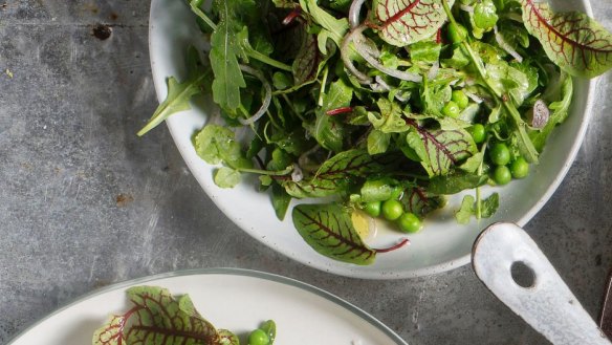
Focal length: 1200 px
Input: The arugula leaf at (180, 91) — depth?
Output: 58.7 cm
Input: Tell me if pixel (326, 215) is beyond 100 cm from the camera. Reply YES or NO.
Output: NO
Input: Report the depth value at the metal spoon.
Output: 54.5 cm
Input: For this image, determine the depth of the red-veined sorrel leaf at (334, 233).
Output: 58.5 cm
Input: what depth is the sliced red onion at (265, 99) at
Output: 57.9 cm
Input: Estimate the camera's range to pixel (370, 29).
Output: 55.4 cm
